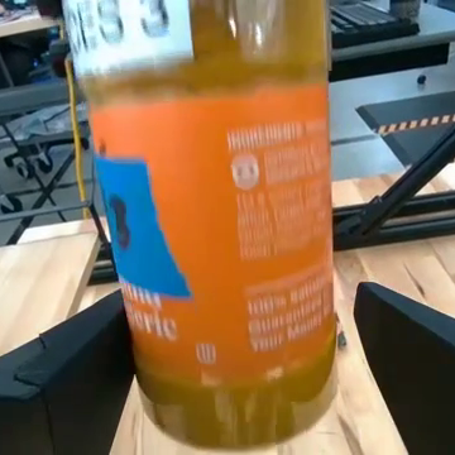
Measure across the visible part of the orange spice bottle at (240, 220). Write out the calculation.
Real size ≈ 4.3 cm
Edge pixels: (111, 225), (332, 218)
Size in the image = √((332 - 111)² + (225 - 218)²) = 221 px
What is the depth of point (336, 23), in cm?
81.7
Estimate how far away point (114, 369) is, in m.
0.084
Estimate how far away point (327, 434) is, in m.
0.347
